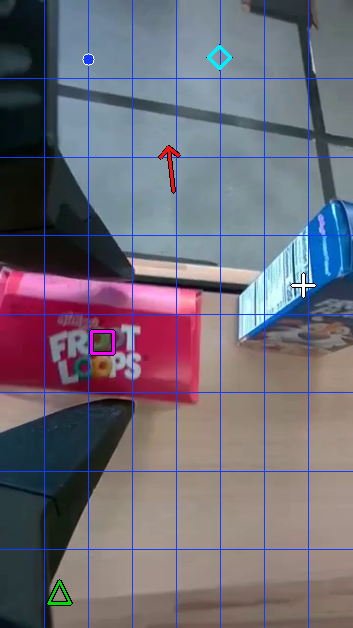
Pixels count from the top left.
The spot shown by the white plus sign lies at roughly 0.15 m from the camera.
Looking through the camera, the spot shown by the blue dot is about 1.59 m away.
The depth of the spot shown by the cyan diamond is 1.80 m.
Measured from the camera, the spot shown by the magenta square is 0.10 m away.
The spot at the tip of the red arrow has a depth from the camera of 1.50 m.
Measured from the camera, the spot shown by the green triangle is 0.18 m away.
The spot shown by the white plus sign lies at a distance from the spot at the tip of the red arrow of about 1.56 m.
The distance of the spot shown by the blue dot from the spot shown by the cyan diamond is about 0.74 m.
